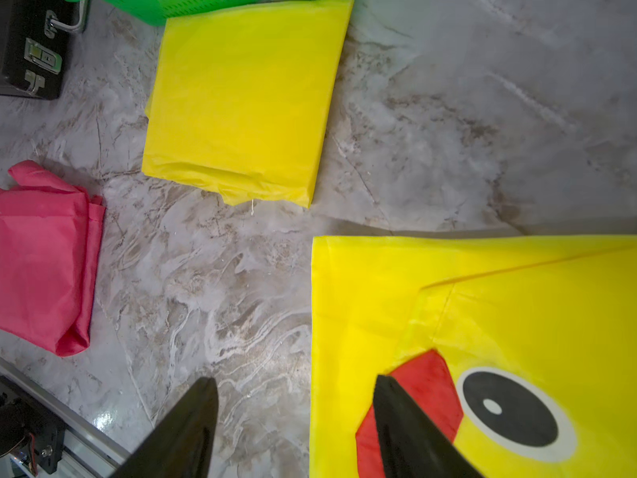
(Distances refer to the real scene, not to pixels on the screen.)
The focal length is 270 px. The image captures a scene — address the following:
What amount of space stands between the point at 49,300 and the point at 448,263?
0.474m

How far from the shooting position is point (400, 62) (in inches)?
9.09

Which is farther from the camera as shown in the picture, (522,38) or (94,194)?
(94,194)

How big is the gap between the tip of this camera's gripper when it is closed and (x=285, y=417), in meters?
0.193

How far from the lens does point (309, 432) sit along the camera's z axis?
9.05 inches

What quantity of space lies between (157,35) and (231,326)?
35.7cm

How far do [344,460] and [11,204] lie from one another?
20.26 inches

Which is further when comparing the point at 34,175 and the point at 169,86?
the point at 34,175

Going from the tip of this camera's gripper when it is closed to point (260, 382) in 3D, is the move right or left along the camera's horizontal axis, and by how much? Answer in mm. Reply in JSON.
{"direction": "left", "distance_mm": 51}

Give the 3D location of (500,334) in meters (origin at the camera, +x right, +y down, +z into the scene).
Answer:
(0.119, 0.059, 0.188)

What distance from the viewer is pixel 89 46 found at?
378mm

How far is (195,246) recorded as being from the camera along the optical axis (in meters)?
0.297

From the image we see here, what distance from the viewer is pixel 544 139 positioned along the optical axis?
0.653ft

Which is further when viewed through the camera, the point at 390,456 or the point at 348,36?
the point at 348,36

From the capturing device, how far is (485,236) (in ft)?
0.684

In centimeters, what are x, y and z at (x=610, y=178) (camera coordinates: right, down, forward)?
(18.7, -3.6, 18.8)

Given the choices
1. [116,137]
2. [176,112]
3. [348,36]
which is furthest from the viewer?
[116,137]

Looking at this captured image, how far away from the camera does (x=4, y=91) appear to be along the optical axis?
1.280ft

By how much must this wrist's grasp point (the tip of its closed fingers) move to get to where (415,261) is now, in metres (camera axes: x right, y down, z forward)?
(0.081, -0.035, 0.116)

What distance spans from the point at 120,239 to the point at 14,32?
1.012 ft

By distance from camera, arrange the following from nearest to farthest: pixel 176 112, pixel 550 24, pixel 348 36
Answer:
pixel 550 24
pixel 348 36
pixel 176 112

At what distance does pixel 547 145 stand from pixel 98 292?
0.506 metres

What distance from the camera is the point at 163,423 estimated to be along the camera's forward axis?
6.8cm

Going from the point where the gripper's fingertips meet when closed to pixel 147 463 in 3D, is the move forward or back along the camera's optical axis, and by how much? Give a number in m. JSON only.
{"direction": "back", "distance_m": 0.039}

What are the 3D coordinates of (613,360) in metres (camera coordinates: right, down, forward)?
(0.169, 0.065, 0.169)

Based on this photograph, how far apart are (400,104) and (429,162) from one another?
52 mm

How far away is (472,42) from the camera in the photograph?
0.705 ft
